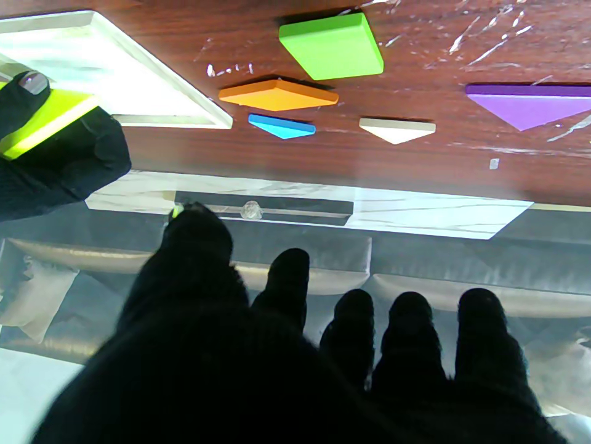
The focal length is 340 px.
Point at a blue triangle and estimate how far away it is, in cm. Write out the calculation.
Position in the image: (286, 128)
Edge pixels: (248, 122), (311, 134)
Span in pixels = √((311 − 248)² + (134 − 122)²) = 64 px
Actual span ≈ 6.2 cm
Distance = focal length × actual span / span in pixels = 340 × 6.2 / 64 = 32.9 cm
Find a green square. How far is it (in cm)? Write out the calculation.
Position in the image: (330, 44)
Edge pixels: (292, 56), (376, 42)
Span in pixels = √((376 − 292)² + (56 − 42)²) = 85 px
Actual span ≈ 4.9 cm
Distance = focal length × actual span / span in pixels = 340 × 4.9 / 85 = 19.6 cm
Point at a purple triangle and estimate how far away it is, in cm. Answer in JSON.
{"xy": [530, 105], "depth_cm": 23.5}
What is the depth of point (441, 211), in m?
0.61
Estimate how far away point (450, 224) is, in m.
0.61
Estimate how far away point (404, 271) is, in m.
0.62
